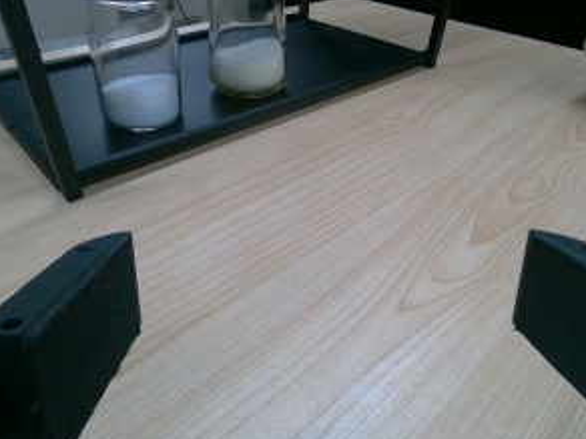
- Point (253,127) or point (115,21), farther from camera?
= point (253,127)
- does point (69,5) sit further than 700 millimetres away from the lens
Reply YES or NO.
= YES
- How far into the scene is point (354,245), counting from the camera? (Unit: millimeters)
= 240
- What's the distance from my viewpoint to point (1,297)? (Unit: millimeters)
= 194
